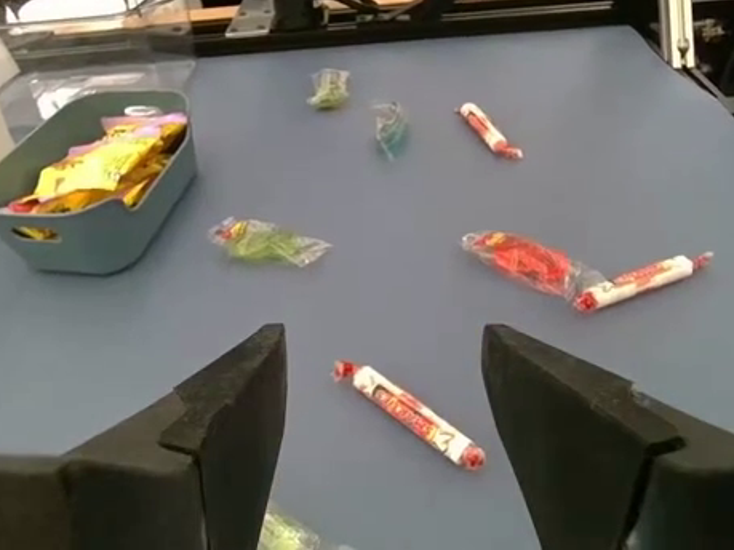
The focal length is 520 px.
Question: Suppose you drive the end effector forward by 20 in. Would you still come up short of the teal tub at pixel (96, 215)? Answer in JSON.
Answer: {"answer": false}

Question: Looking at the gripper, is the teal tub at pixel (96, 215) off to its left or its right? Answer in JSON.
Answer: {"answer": "left"}

